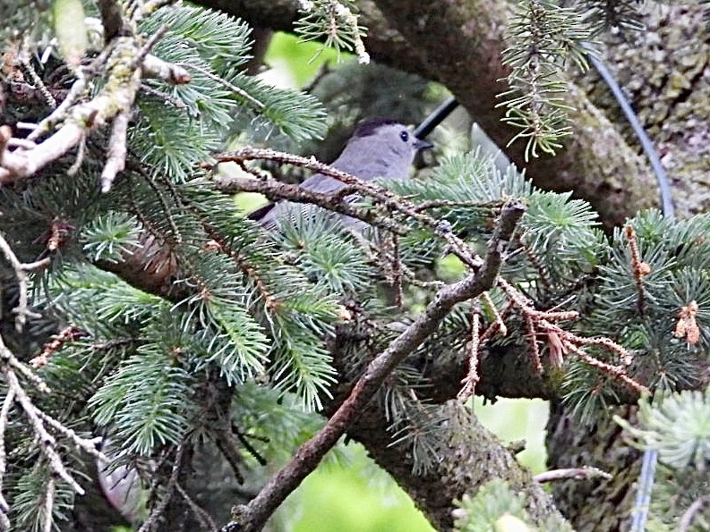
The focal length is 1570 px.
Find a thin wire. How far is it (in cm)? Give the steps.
Location: (637, 130)
Endpoints: (587, 43), (673, 216)
Apparent size = sqrt((673 - 587)^2 + (216 - 43)^2) = 193 px
Physical size: about 10.7 cm
Distance from the camera = focal length * physical size / apparent size = 1570 * 10.7 / 193 = 87.0 cm
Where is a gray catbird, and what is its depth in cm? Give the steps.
Location: (359, 162)
Endpoints: (255, 219), (413, 135)
Apparent size = sqrt((413 - 255)^2 + (219 - 135)^2) = 179 px
Physical size: about 11.1 cm
Distance from the camera = focal length * physical size / apparent size = 1570 * 11.1 / 179 = 97.4 cm
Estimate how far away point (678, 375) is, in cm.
63.3
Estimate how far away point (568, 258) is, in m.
0.66
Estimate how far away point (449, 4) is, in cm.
76.1
